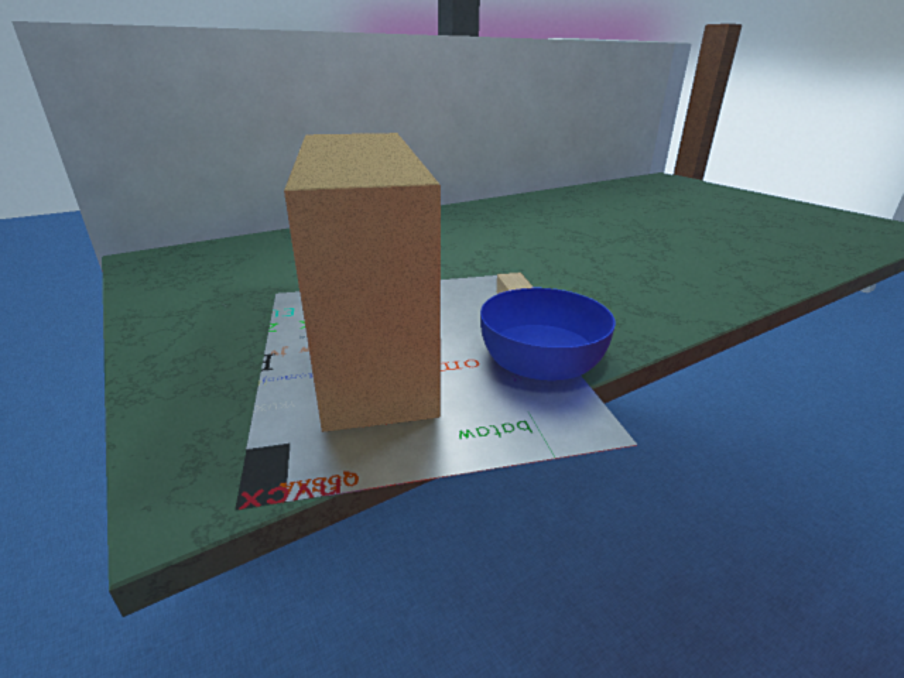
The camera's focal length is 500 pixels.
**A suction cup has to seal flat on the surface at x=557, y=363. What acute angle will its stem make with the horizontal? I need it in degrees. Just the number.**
10

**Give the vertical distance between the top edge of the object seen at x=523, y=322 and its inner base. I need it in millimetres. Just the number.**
40

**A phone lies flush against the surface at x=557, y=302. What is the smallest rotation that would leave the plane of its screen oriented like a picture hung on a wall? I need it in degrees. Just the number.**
7

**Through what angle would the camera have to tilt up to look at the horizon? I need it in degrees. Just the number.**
29

